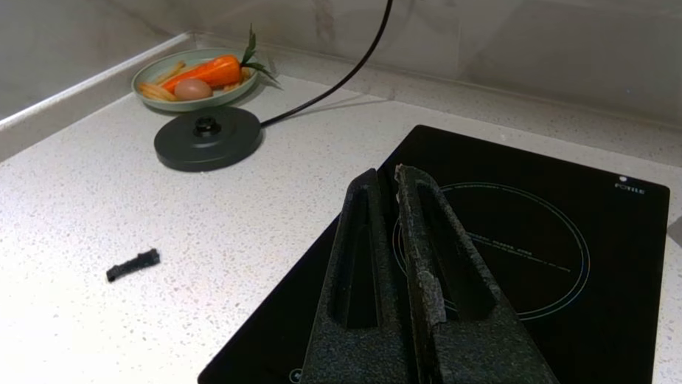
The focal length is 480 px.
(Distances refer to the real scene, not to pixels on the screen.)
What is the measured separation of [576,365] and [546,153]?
294 mm

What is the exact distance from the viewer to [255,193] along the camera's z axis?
1.835 ft

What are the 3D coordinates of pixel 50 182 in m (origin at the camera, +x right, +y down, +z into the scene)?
(-0.361, -0.012, 0.602)

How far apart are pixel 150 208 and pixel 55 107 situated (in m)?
0.269

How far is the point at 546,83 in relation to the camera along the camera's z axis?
0.599 m

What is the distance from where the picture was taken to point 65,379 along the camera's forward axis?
0.389 m

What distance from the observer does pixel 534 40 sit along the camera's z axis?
0.576m

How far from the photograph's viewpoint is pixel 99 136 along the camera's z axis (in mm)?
683

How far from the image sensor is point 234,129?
0.641 m

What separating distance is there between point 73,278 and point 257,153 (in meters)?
0.253

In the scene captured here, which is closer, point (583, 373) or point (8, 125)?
point (583, 373)

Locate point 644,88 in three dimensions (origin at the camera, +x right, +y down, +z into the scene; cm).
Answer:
(35.3, -12.0, 54.1)

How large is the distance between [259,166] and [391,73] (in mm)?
251

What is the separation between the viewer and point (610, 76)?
21.76 inches

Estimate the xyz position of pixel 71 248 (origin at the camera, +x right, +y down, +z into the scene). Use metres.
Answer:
(-0.283, 0.059, 0.506)

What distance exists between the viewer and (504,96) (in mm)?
631

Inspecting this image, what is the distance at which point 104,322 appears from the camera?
42.9cm

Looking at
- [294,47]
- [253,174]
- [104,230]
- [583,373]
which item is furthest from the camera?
[294,47]

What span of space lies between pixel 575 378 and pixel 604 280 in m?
0.113

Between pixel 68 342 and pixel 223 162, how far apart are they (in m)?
0.265

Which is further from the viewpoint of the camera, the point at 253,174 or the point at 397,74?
the point at 397,74

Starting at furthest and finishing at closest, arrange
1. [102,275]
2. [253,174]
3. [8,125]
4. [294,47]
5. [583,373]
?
1. [294,47]
2. [8,125]
3. [253,174]
4. [102,275]
5. [583,373]

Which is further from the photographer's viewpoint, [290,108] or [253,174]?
[290,108]
